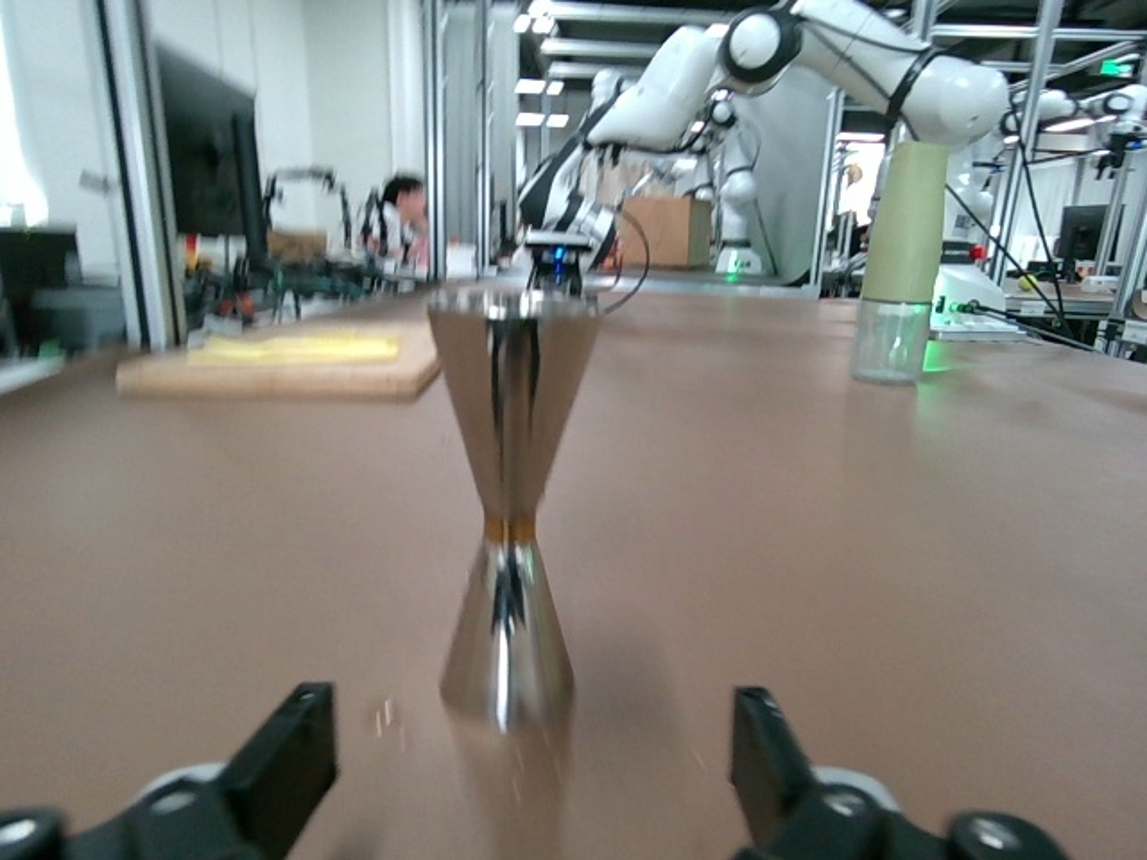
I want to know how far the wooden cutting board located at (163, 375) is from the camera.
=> about 55.1 centimetres
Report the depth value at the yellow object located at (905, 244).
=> about 67.9 centimetres
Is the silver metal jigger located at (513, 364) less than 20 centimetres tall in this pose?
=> yes
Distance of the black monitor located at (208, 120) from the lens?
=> about 126.9 centimetres
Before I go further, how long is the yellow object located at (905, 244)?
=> about 14.9 centimetres
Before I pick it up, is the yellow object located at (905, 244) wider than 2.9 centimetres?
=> yes
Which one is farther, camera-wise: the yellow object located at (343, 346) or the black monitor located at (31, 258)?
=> the black monitor
